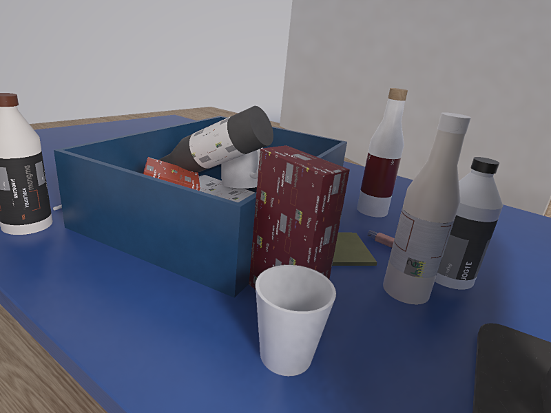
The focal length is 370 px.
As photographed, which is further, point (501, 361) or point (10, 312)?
point (10, 312)

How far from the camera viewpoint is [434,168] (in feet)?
1.37

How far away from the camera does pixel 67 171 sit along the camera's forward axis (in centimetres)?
51.6

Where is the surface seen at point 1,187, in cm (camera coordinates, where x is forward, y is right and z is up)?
(50.2, -36.7, 2.5)

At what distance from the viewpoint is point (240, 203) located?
409mm

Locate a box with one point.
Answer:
(296, 210)

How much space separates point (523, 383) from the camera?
358mm

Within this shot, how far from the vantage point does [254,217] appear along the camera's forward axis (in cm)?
43.7

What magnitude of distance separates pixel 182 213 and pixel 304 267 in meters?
0.16

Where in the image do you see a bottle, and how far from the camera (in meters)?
[223,141], 0.543 meters

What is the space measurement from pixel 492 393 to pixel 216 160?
0.44 m

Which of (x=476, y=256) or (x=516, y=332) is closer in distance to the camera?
(x=516, y=332)

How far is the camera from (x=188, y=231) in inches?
17.65

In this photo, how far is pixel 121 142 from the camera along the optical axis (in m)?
0.61

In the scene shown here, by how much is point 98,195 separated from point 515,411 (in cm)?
51.7

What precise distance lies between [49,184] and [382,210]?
0.63 metres

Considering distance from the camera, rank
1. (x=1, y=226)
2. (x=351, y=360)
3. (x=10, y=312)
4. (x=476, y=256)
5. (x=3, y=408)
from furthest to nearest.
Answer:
(x=3, y=408), (x=1, y=226), (x=476, y=256), (x=10, y=312), (x=351, y=360)

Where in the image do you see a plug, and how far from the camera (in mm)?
(381,238), 609 mm

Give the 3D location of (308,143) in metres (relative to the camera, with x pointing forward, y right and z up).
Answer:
(0.765, 0.068, 0.129)

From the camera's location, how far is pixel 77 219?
541 mm
